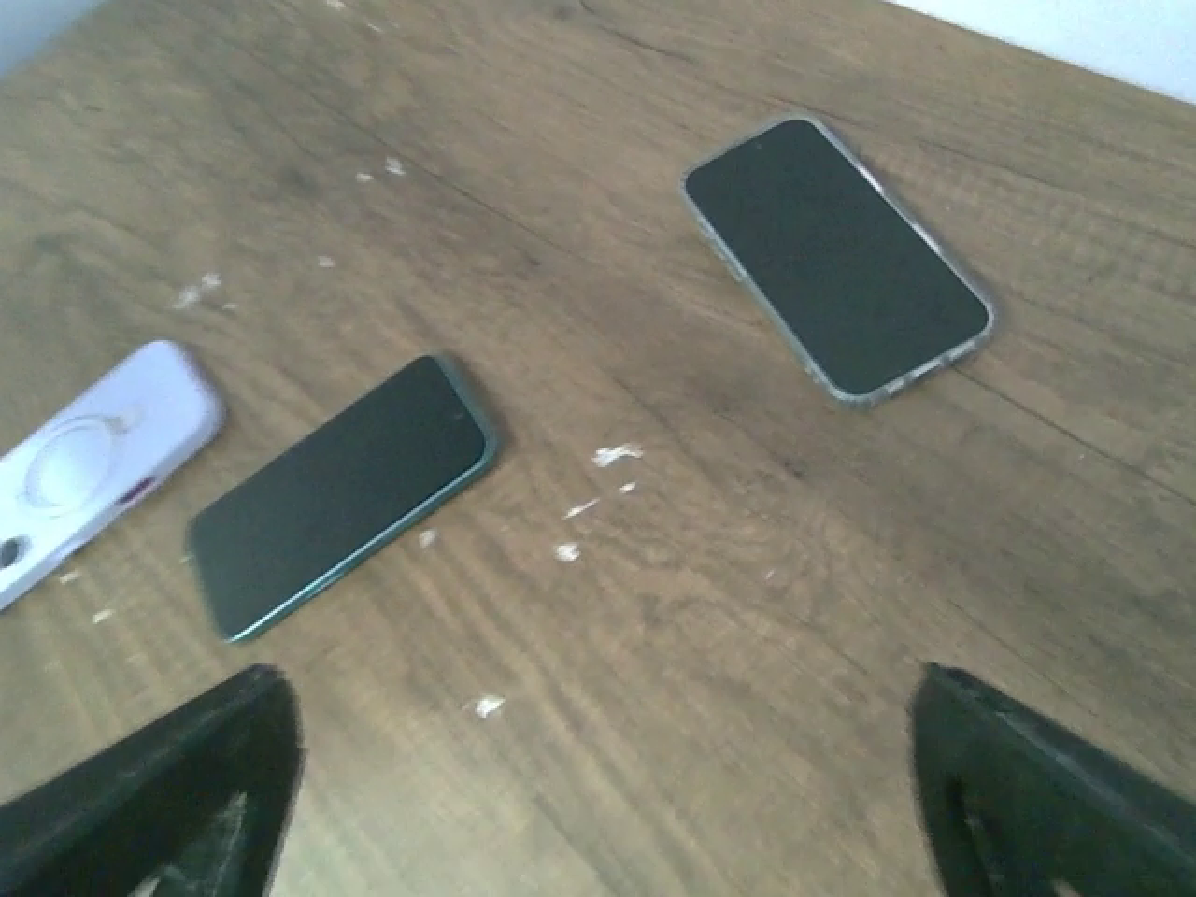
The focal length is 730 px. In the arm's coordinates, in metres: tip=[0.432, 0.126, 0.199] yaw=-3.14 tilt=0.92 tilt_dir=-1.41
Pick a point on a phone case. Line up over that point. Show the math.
Phone case: pixel (961, 271)
Where the gripper would land: (709, 778)
Error right in the image ≈ 0.116 m
Error up in the image ≈ 0.190 m
Image right, in the arm's axes = (cos(yaw), sin(yaw)) = (cos(-3.14), sin(-3.14)) = (-1.000, -0.002)
Image up, in the arm's axes = (-sin(yaw), cos(yaw)) = (0.002, -1.000)
Move = error right · image right + error up · image up = 0.116 · (-1.000, -0.002) + 0.190 · (0.002, -1.000) = (-0.116, -0.190) m
New position = tip + move = (0.432, 0.126) + (-0.116, -0.190) = (0.316, -0.064) m
Distance to move = √((-0.116)² + (-0.190)²) = 0.223 m
Lined up to begin with (within 0.02 m)? 0.223 ≥ 0.02, so no
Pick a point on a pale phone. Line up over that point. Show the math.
Pale phone: pixel (152, 412)
Where the gripper would land: (709, 778)
Error right in the image ≈ -0.271 m
Error up in the image ≈ 0.169 m
Image right, in the arm's axes = (cos(yaw), sin(yaw)) = (cos(-3.14), sin(-3.14)) = (-1.000, -0.002)
Image up, in the arm's axes = (-sin(yaw), cos(yaw)) = (0.002, -1.000)
Move = error right · image right + error up · image up = -0.271 · (-1.000, -0.002) + 0.169 · (0.002, -1.000) = (0.271, -0.168) m
New position = tip + move = (0.432, 0.126) + (0.271, -0.168) = (0.703, -0.042) m
Distance to move = √(0.271² + (-0.168)²) = 0.319 m
Lined up to begin with (within 0.02 m)? 0.319 ≥ 0.02, so no
